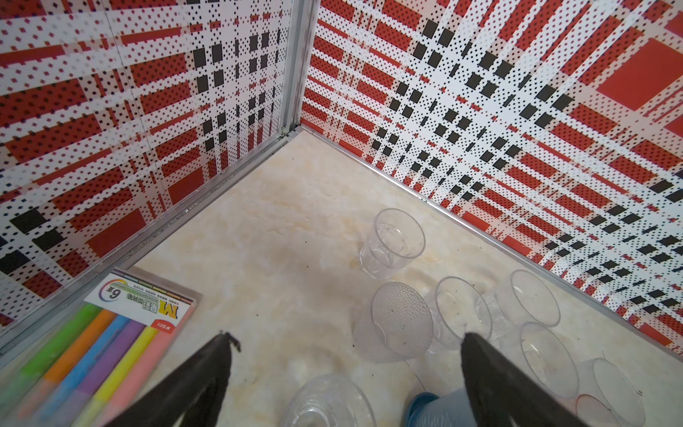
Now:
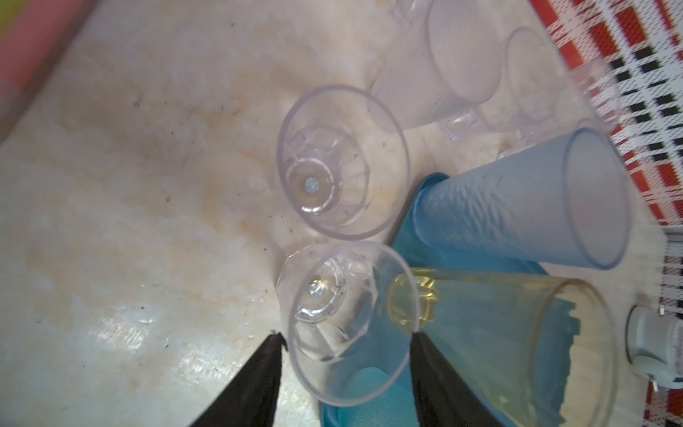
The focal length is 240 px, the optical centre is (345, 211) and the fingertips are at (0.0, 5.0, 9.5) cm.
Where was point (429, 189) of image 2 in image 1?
[419, 411]
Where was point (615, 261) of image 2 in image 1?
out of view
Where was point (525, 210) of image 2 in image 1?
out of view
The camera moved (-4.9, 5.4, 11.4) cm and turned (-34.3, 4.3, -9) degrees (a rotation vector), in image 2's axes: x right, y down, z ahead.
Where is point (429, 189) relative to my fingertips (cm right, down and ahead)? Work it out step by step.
In image 1: (419, 411)
Lens distortion: small
With the camera's turn undone = (419, 411) rotated by (34.3, -4.3, 9) degrees = (370, 238)
Disparity in x = 370 − 429 = -59 px
Pixels from centre = 370 − 345 = 25 px
Depth = (focal length × move right − pixels from centre × move ahead) / disparity = (240 × (-4.9) − 25 × 11.4) / (-59) = (-1176 − 285) / (-59) = -1461 / (-59) = 24.8 cm
Right of the camera ≈ 8.7 cm
Down from the camera ≈ -2.1 cm
Offset = (right, down, depth) − fingertips = (8.7, -2.1, 24.8) − (0.0, 5.0, 9.5) = (8.7, -7.1, 15.3) cm
Between the fingers? no
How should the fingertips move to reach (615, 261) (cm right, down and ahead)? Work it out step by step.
In image 1: out of view, so can't triangulate
Estimated depth ≈ 15.0 cm
Right of the camera ≈ 17.0 cm
Down from the camera ≈ 2.9 cm
Offset = (right, down, depth) − fingertips = (17.0, 2.9, 15.0) − (0.0, 5.0, 9.5) = (17.0, -2.1, 5.5) cm
Between the fingers? no
